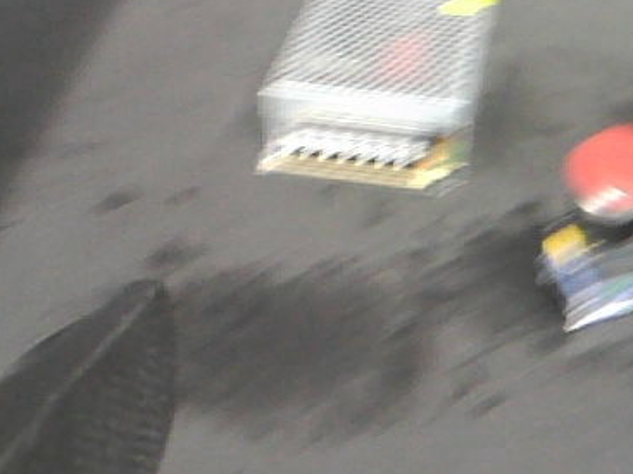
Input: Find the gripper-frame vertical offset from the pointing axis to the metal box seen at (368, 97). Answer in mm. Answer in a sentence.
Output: You'd move 71 millimetres down.
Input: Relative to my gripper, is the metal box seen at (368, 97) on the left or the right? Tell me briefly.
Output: From what I can see, left.
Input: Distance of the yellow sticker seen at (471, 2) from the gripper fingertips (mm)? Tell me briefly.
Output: Close to 382 millimetres.
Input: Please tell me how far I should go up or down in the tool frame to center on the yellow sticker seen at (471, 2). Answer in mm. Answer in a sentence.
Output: It's 45 millimetres down in the gripper's frame.
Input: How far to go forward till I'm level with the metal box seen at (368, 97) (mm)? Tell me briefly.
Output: About 290 millimetres, forward only.
